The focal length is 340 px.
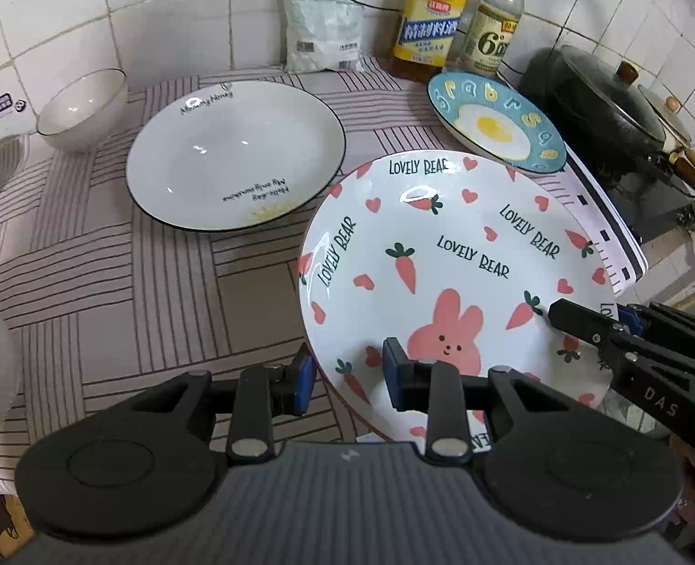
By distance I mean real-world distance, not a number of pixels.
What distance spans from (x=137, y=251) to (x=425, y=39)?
40.5 centimetres

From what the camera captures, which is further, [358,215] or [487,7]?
[487,7]

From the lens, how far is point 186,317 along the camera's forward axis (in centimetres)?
23.0

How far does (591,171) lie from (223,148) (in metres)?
0.561

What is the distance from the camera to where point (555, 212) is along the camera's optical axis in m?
0.199

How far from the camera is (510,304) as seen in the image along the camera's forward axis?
0.624 feet

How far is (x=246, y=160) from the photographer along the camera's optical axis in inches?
11.12

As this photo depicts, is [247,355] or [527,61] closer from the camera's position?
[247,355]

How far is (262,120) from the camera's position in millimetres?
301

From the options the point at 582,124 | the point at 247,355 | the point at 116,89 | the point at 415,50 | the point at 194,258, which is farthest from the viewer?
the point at 582,124

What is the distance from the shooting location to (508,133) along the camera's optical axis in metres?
0.379

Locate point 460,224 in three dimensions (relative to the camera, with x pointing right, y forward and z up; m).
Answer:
(0.072, 0.209, 0.037)

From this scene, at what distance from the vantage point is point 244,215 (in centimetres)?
26.2

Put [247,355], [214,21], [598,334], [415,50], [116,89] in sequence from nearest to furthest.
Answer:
[598,334] → [247,355] → [116,89] → [214,21] → [415,50]

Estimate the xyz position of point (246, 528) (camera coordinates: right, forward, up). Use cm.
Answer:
(-1.6, 4.2, -3.9)

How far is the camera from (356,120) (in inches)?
13.67

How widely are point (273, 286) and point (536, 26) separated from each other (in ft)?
2.078

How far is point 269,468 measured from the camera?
0.056 meters

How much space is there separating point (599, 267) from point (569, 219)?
0.127ft

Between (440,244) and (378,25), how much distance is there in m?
0.381

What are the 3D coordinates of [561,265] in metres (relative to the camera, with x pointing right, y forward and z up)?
(0.141, 0.194, 0.010)

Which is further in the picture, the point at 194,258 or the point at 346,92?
the point at 346,92

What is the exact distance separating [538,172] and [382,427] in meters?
0.335
